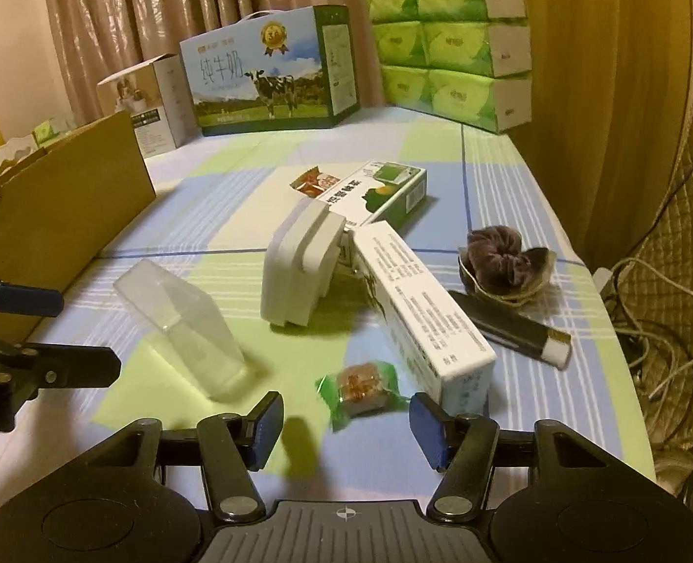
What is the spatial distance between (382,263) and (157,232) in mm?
274

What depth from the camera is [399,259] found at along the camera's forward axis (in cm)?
19.9

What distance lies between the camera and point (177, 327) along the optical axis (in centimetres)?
15.5

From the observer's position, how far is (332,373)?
0.628 ft

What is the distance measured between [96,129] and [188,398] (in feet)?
1.071

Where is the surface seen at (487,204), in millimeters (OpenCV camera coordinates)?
(127, -71, 311)

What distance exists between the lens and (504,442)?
0.083 m

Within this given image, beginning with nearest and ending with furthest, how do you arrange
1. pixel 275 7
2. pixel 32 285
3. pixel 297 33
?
pixel 32 285 < pixel 297 33 < pixel 275 7

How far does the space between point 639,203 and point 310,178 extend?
0.755 metres

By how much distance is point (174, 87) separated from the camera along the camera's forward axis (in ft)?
1.852

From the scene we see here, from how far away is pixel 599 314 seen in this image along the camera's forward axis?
0.650 feet

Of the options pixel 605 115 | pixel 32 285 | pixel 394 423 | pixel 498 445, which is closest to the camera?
pixel 498 445

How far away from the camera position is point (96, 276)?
1.011 feet

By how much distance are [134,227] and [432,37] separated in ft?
1.592

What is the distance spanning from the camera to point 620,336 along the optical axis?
20.71 inches

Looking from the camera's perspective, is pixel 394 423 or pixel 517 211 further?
pixel 517 211

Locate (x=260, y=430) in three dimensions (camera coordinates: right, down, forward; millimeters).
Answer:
(-25, 42, 97)

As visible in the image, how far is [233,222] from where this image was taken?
339mm

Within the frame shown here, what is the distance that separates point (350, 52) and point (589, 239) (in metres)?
0.635

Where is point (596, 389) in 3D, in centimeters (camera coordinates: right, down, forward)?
(13.5, 5.5, 15.7)

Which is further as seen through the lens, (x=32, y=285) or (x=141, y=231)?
(x=141, y=231)

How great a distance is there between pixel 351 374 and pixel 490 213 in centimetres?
20.5

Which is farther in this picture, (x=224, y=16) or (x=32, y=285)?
(x=224, y=16)
